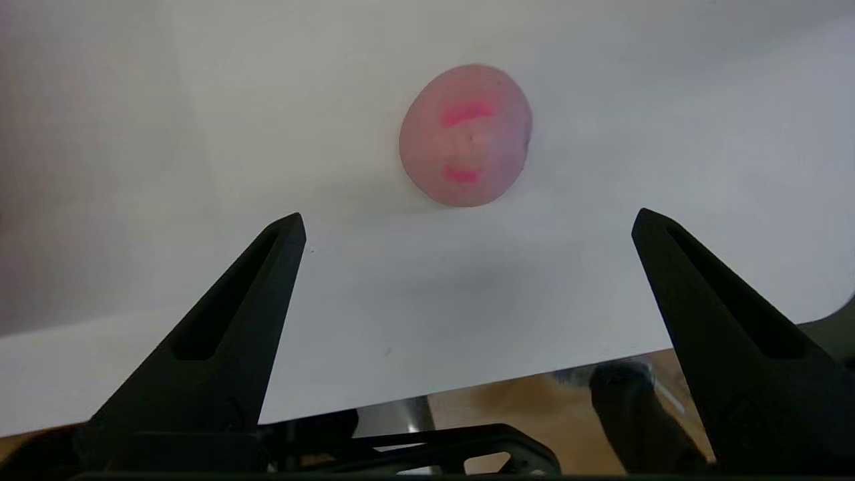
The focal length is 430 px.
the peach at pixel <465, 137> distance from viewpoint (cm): 19.2
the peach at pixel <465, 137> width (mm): 75
